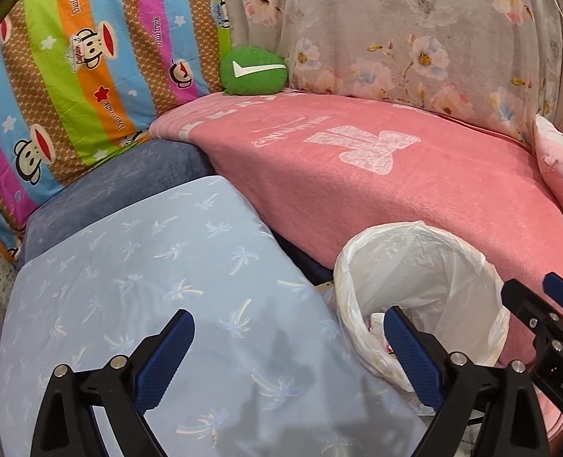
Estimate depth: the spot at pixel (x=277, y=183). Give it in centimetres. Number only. 54.1
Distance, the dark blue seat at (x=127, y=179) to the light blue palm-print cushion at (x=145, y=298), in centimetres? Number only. 52.5
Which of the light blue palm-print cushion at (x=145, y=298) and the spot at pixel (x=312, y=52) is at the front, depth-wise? light blue palm-print cushion at (x=145, y=298)
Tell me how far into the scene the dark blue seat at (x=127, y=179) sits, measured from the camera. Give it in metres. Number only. 0.640
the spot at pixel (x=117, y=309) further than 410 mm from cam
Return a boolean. false
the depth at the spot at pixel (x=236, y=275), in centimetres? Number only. 30.8
